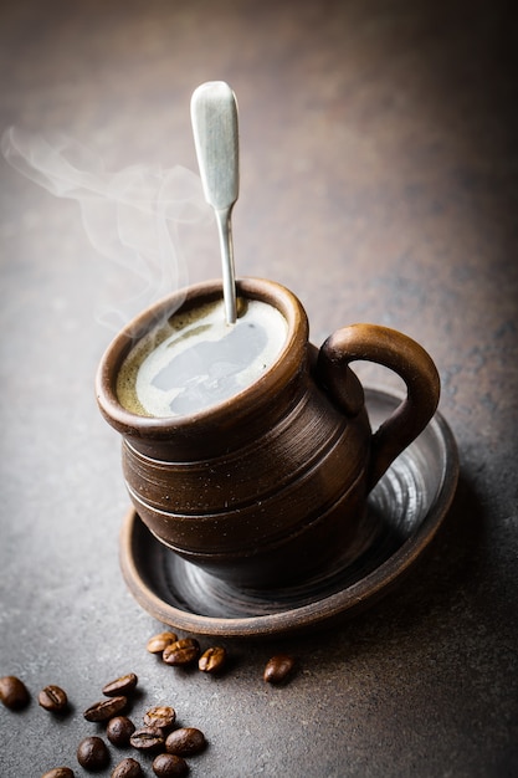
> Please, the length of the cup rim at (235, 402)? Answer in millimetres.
My estimate is 67 millimetres.
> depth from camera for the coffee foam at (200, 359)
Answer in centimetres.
Its depth is about 40.3 centimetres.
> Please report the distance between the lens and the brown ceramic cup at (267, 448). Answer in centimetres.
38.3 centimetres or so.
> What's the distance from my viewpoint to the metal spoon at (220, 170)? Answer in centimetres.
Depth: 39.8 centimetres.
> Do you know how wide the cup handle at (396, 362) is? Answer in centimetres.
I'd say 3.1 centimetres.
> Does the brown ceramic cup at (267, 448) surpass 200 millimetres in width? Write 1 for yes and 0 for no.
0
